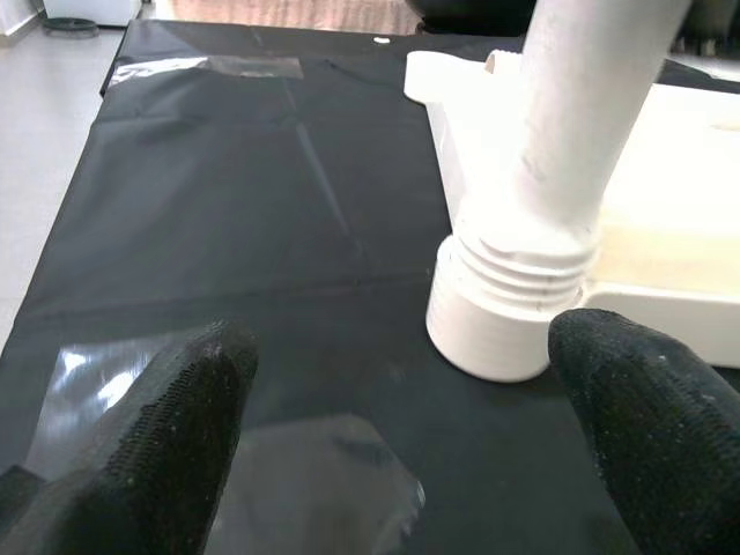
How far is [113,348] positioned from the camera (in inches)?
7.53

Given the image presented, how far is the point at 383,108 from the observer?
1.438 feet

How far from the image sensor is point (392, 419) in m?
0.17

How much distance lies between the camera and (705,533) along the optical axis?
2.38 inches

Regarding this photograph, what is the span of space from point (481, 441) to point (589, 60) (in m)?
0.12

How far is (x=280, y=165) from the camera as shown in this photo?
32.7cm

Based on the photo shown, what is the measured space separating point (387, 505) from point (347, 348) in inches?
2.66

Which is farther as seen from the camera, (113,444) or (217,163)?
(217,163)

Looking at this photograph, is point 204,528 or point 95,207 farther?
point 95,207

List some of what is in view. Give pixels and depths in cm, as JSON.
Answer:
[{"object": "threaded socket", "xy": [509, 313], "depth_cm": 16.5}]

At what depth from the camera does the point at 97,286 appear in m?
0.22

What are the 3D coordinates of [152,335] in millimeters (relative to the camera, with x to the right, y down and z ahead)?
(-96, 25, 198)

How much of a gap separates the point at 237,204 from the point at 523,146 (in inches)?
7.47

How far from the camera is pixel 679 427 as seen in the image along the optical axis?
0.07m

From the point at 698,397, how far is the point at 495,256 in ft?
0.31

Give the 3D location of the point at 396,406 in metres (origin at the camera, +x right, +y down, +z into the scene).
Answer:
(0.007, 0.049, 0.178)

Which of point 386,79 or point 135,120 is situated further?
point 386,79

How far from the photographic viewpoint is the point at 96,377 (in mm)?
180
